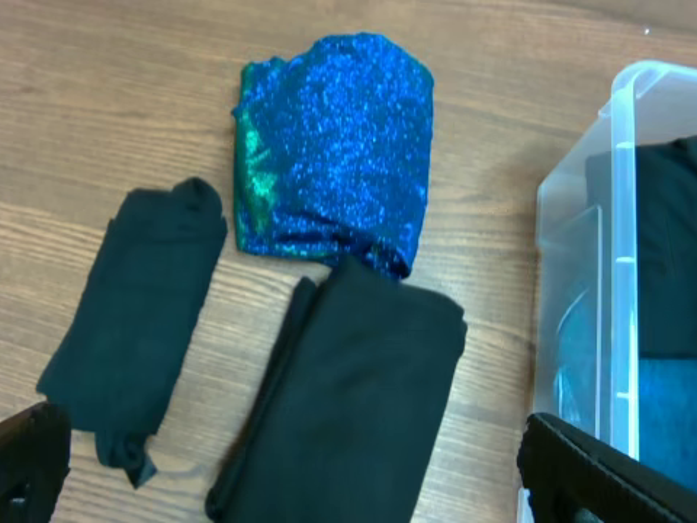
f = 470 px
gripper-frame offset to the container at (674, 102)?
27.3 centimeters right, then 2.8 centimeters up, then 28.1 centimeters forward.
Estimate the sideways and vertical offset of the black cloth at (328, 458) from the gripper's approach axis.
2.4 centimeters right, then 18.4 centimeters down.
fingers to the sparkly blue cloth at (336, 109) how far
32.1 centimeters.
